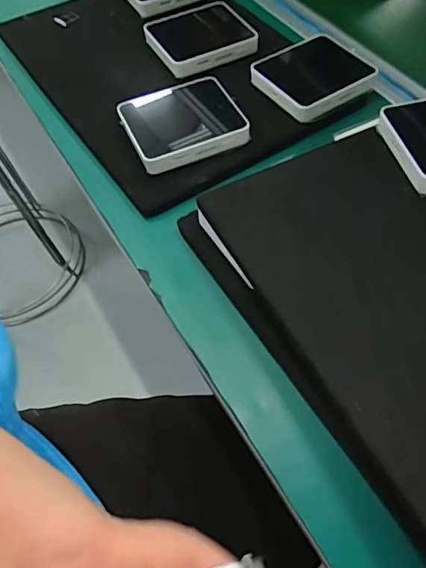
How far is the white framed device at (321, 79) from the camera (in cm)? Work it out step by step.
Endpoints: (250, 66), (377, 74)
True size ≈ 12.5 cm
Size in the image = √((377 - 250)² + (74 - 66)²) = 127 px
Focal length ≈ 470 px
Depth = focal length · true size / size in the image = 470 · 12.5 / 127 = 46.3 cm
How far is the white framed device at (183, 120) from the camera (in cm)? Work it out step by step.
Endpoints: (130, 141), (237, 105)
True size ≈ 10.3 cm
Size in the image = √((237 - 130)² + (141 - 105)²) = 113 px
Depth = focal length · true size / size in the image = 470 · 10.3 / 113 = 42.8 cm
